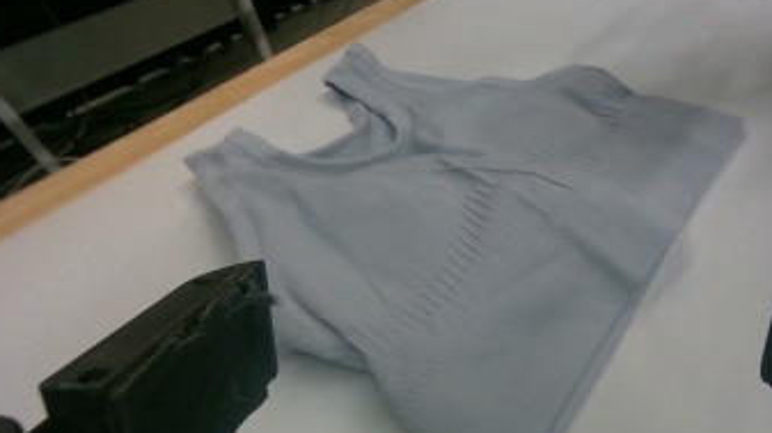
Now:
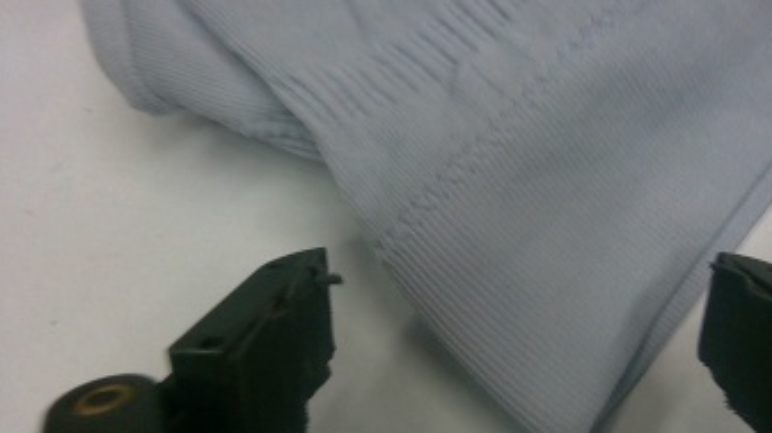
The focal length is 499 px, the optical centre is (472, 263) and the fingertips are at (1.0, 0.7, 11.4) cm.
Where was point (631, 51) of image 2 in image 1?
[515, 300]
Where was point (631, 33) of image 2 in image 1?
[514, 291]
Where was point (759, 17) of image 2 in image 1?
[579, 276]
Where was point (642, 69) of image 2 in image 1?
[522, 307]
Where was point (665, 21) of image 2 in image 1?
[531, 284]
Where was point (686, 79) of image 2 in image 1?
[546, 309]
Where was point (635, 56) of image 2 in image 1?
[518, 301]
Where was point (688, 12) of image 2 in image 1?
[542, 278]
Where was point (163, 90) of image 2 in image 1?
[285, 341]
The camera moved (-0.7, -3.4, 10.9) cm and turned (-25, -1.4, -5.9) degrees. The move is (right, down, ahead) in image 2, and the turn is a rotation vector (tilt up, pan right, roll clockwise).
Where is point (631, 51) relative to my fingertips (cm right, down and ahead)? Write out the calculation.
Same point in image 1: (515, 300)
Lens distortion: small
Without the rotation = (515, 300) rotated by (25, 1.4, 5.9) degrees = (538, 79)
Shift in x = 538 - 631 = -93 px
Pixels from centre = 538 - 472 = 66 px
Depth = (focal length * move right - pixels from centre * move ahead) / shift = (499 * (-0.7) - 66 * 10.9) / (-93) = (-349.3 - 719.4) / (-93) = -1068.7 / (-93) = 11.5 cm
Right of the camera = (x - centre x) * depth / focal length = (631 - 472) * 11.5 / 499 = 3.7 cm
Down from the camera = (y - centre y) * depth / focal length = (51 - 263) * 11.5 / 499 = -4.9 cm
From the fingertips = (right, down, depth) - fingertips = (3.7, -4.9, 11.5) - (1.0, 0.7, 11.4) = (2.7, -5.6, 0.1) cm
Would closing now pinch that exact spot? no
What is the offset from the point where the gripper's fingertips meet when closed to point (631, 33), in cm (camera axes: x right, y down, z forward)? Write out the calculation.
Same point in image 1: (514, 291)
Lens distortion: small
Without the rotation = (514, 291) rotated by (25, 1.4, 5.9) degrees = (539, 69)
Shift in x = 539 - 631 = -92 px
Pixels from centre = 539 - 472 = 67 px
Depth = (focal length * move right - pixels from centre * move ahead) / shift = (499 * (-0.7) - 67 * 10.9) / (-92) = (-349.3 - 730.3) / (-92) = -1079.6 / (-92) = 11.7 cm
Right of the camera = (x - centre x) * depth / focal length = (631 - 472) * 11.7 / 499 = 3.7 cm
Down from the camera = (y - centre y) * depth / focal length = (33 - 263) * 11.7 / 499 = -5.4 cm
From the fingertips = (right, down, depth) - fingertips = (3.7, -5.4, 11.7) - (1.0, 0.7, 11.4) = (2.7, -6.1, 0.3) cm
Would closing now pinch that exact spot? no
